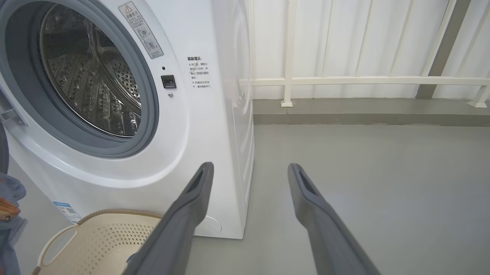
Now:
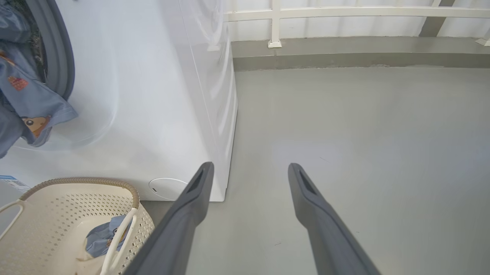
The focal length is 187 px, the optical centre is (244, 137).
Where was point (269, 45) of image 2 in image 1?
[282, 104]
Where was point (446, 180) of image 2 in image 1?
[445, 231]
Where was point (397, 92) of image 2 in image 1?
[397, 148]
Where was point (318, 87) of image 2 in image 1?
[325, 141]
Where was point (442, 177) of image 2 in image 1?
[441, 228]
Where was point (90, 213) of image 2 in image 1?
[125, 242]
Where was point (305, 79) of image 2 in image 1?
[314, 134]
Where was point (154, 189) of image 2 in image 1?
hidden
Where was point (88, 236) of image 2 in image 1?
[127, 261]
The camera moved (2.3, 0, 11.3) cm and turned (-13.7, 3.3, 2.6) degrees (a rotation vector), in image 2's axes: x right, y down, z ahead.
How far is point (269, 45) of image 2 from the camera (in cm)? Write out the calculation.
Match in image 1: (282, 104)
Lens distortion: small
Corrected for the turn = (282, 104) rotated by (13.7, -3.3, -2.6) degrees = (271, 54)
Disparity in y = 54 - 45 = 9 px, too small to triangulate
Depth ≈ 91.7 cm
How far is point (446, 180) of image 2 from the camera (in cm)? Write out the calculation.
Match in image 1: (445, 231)
Lens distortion: too large to triangulate
Depth ≈ 45.0 cm
